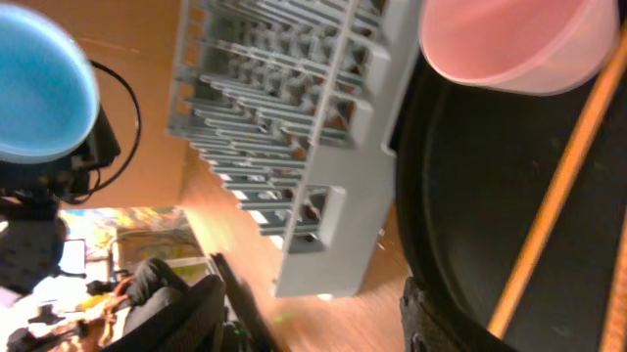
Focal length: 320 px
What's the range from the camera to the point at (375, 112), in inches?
9.7

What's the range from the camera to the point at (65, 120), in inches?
8.7

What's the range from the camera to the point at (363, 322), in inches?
12.7

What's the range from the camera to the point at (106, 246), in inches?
87.6

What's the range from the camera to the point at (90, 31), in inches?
26.4

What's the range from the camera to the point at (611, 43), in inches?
6.8

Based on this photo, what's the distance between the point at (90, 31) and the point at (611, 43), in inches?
33.0

